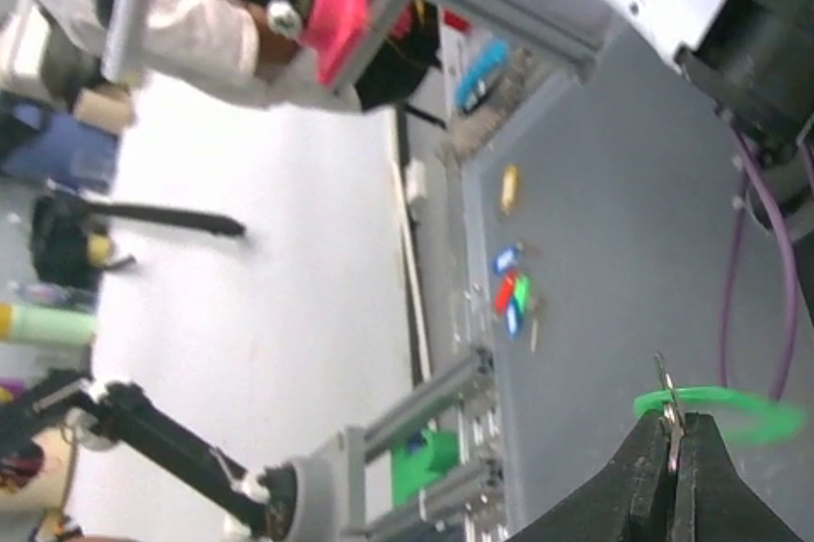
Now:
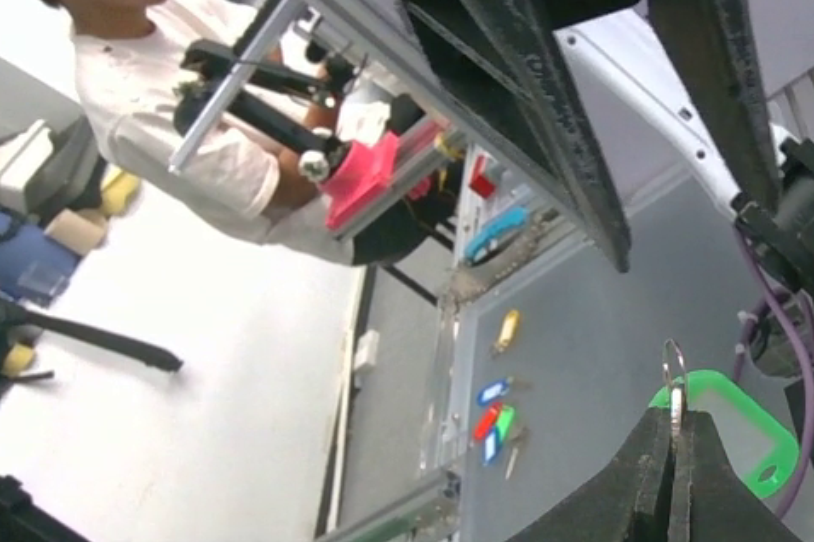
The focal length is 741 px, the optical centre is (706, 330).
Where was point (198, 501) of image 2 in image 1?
[299, 352]
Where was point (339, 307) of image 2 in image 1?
[377, 143]
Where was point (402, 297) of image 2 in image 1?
[428, 130]
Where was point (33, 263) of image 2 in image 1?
[77, 151]
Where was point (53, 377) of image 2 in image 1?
[135, 261]
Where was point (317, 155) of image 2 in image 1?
[283, 7]
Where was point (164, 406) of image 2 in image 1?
[243, 270]
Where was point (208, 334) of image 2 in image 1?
[260, 194]
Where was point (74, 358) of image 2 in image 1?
[147, 240]
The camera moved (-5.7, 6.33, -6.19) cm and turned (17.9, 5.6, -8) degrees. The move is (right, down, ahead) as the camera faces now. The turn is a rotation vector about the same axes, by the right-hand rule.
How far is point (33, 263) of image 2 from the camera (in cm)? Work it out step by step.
Match in image 1: (77, 151)
Lens distortion: too large to triangulate
Depth by eye ≈ 216.6 cm
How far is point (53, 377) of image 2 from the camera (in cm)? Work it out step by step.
Match in image 1: (135, 261)
Lens distortion: too large to triangulate
Depth by eye ≈ 200.5 cm
